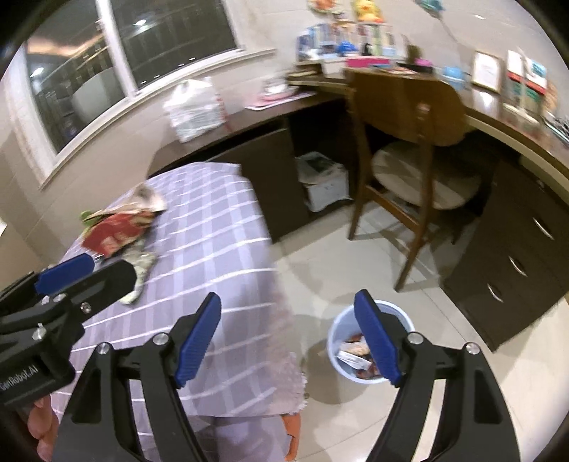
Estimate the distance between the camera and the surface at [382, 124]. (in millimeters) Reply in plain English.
It's 538 millimeters away.
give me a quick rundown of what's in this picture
A room with a checked cloth-covered surface on the left, a wooden chair at a cluttered counter with dark drawers, and a round white bin with some trash in it on a light tiled floor.
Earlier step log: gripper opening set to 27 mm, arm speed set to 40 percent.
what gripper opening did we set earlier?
27 mm
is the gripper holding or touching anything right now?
No, its black fingers are open with nothing between them.
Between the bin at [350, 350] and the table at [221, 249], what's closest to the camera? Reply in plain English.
That would be the table.
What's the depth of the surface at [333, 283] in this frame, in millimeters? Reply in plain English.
Depth: 948 millimeters.
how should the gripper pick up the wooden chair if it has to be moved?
Grip it firmly by a solid part of the wooden frame and lift it clear so the legs don't drag on the tiles.
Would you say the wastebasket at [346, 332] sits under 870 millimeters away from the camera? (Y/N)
Y.
